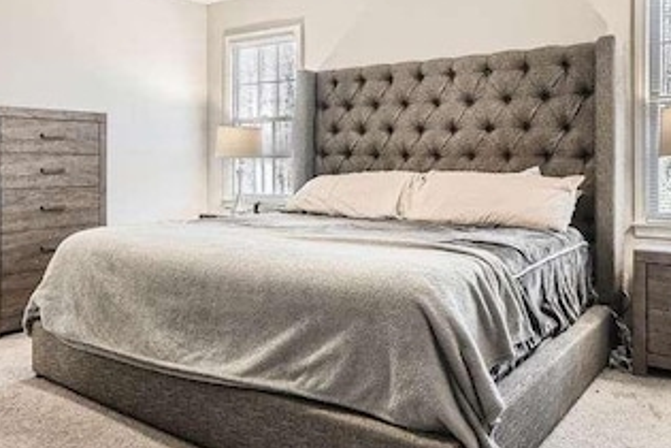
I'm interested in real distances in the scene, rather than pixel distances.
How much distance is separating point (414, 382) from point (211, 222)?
5.12ft

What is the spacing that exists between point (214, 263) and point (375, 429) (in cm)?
75

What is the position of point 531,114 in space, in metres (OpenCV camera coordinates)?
(1.08, -0.62, 3.46)

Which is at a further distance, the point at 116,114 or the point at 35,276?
the point at 116,114

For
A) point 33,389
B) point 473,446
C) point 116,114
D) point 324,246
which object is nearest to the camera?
point 473,446

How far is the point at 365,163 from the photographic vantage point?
4.03 metres

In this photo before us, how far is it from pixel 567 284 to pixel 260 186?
2725 mm

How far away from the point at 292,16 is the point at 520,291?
3.04 meters

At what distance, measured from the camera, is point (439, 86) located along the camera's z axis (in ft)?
12.3

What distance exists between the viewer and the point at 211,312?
2059 mm

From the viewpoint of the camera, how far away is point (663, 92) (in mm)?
3239

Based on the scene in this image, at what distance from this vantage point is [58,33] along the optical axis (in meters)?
3.93

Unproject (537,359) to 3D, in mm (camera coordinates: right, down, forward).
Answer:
(692, 456, 2272)

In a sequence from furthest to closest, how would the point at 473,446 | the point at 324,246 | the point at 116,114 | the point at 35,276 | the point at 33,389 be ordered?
the point at 116,114, the point at 35,276, the point at 33,389, the point at 324,246, the point at 473,446

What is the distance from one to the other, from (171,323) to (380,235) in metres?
0.91

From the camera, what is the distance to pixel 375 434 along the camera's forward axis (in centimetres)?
174

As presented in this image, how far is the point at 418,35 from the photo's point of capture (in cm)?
394

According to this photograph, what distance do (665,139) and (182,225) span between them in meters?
2.23

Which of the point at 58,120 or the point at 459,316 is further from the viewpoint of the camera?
the point at 58,120

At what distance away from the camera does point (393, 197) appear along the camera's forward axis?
346 cm

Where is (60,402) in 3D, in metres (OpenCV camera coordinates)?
(-1.13, 0.72, 2.53)

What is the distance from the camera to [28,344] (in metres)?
3.31

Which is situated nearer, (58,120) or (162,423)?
(162,423)
